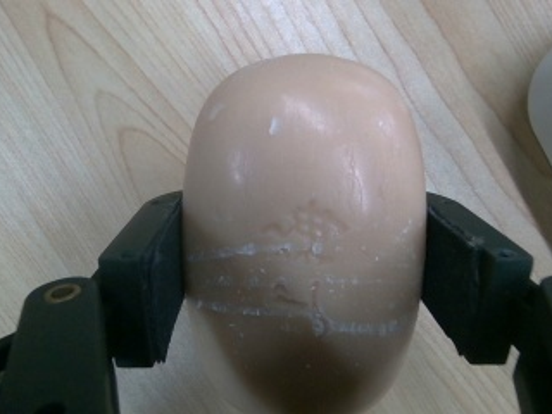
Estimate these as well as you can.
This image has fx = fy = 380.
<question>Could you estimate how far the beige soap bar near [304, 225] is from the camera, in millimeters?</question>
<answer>76</answer>
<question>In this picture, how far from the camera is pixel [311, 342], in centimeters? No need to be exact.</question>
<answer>8</answer>
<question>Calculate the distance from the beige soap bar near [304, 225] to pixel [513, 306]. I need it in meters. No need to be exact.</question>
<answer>0.04</answer>
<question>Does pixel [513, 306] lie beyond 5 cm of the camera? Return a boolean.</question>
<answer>True</answer>
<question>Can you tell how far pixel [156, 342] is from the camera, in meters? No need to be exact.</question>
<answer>0.07</answer>
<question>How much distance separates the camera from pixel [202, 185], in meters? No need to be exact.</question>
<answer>0.08</answer>
